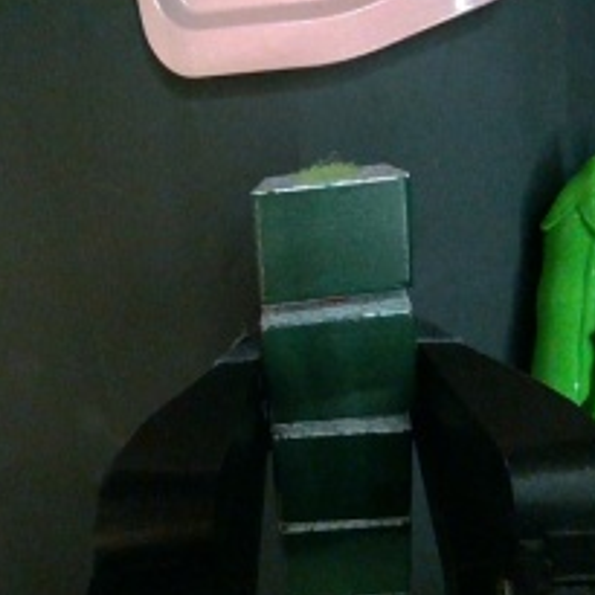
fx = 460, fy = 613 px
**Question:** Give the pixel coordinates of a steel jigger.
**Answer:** no steel jigger visible

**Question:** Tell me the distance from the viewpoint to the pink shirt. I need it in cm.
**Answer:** not in frame

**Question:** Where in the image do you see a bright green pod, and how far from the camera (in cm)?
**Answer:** (587, 277), 17.3cm

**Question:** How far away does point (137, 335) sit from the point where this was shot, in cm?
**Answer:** 21.0

